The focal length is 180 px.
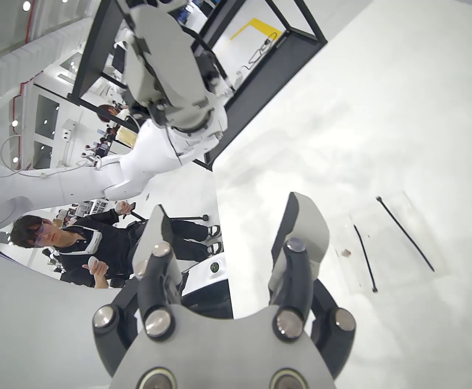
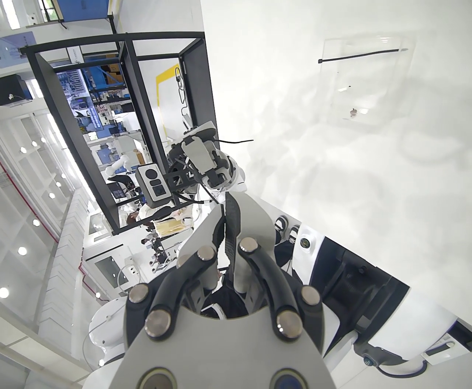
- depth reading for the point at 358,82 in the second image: 0.23m
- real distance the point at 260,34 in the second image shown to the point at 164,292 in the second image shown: 0.44m
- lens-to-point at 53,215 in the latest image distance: 4.10m
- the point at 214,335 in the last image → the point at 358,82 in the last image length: 0.32m
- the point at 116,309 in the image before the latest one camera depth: 0.07m
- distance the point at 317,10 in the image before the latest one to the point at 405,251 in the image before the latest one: 1.99m
